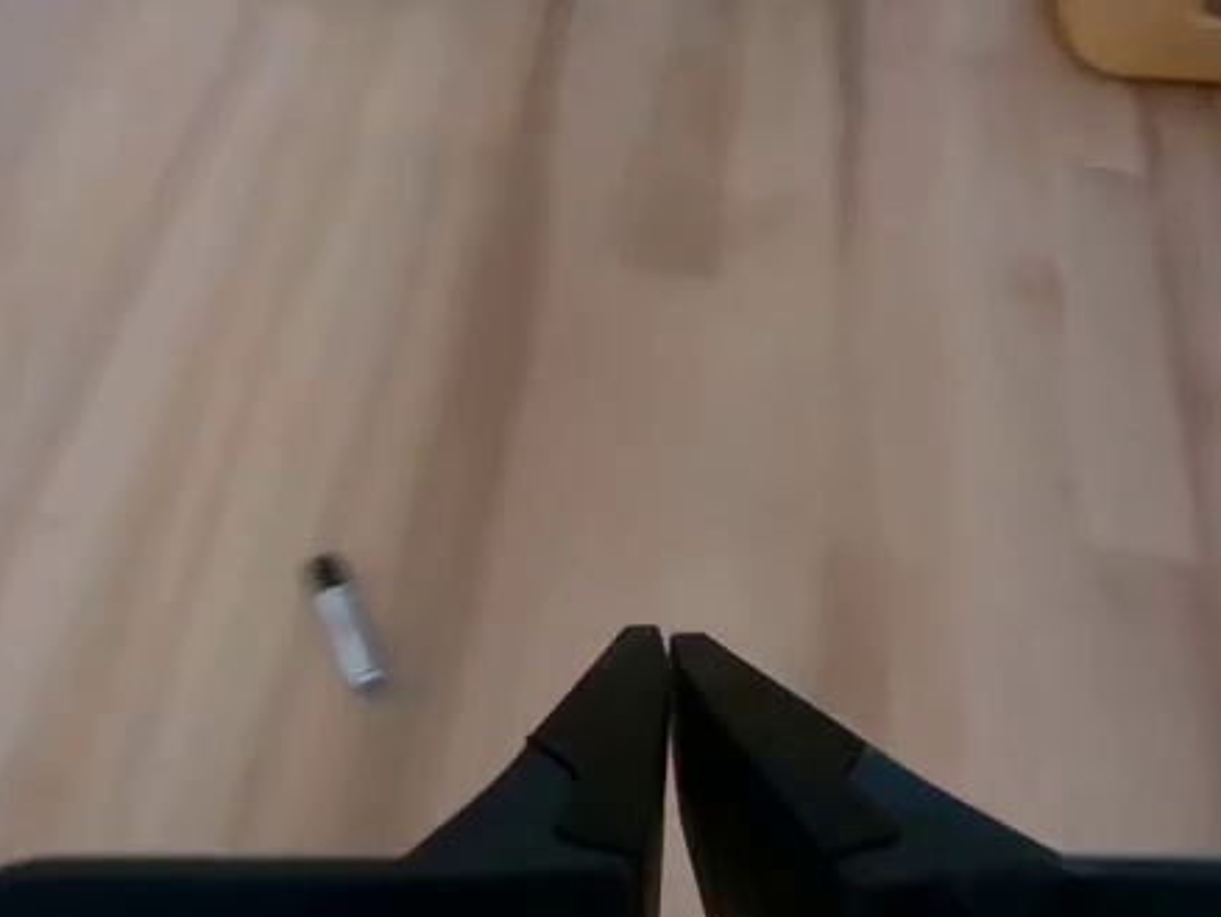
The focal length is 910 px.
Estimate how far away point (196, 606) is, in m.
0.27
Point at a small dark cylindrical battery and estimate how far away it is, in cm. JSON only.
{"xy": [327, 569], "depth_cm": 27.5}
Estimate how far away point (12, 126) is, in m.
0.35
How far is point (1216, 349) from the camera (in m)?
0.36
